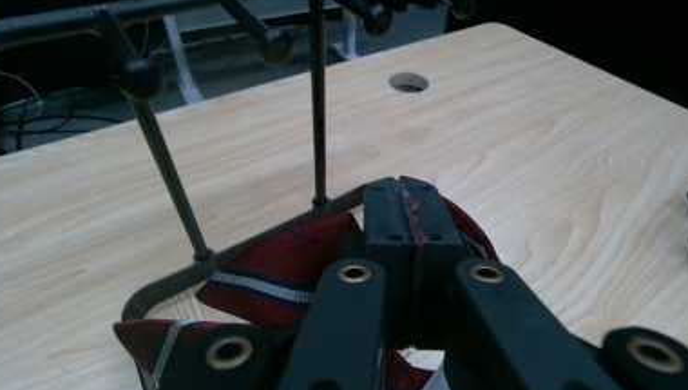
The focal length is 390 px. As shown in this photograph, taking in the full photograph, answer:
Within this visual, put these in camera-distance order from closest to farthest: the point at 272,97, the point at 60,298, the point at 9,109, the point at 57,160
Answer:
the point at 60,298
the point at 57,160
the point at 272,97
the point at 9,109

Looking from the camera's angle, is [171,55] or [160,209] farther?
[171,55]

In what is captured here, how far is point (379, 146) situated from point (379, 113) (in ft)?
0.186

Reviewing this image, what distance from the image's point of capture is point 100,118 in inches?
57.48

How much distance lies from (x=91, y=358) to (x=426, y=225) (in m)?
0.250

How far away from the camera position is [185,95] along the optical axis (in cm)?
150.6

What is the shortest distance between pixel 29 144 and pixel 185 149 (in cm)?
132.5

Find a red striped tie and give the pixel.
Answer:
[274, 273]

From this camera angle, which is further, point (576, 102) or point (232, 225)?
point (576, 102)

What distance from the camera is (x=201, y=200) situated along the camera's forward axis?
33.6 cm

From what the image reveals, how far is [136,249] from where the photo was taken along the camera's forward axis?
0.984ft

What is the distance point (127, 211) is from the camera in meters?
0.327

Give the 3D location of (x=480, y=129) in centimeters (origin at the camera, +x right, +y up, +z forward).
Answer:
(14.6, 6.9, 41.1)

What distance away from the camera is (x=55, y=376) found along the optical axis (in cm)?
23.5

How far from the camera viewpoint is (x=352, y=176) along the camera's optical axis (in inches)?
14.07

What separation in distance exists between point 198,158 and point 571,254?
1.091 feet

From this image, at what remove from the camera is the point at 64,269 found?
0.287 meters

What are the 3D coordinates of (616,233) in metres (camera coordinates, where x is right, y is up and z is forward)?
(0.224, -0.031, 0.313)
